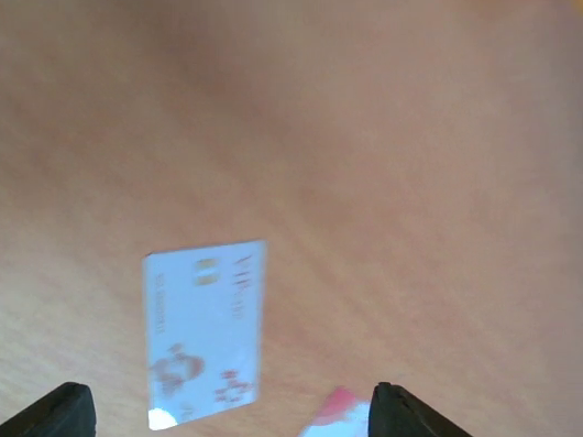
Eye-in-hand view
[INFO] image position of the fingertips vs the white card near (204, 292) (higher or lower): lower
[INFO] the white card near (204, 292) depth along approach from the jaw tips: 8.9 centimetres
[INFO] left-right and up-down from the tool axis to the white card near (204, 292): left 1.3 centimetres, down 2.3 centimetres
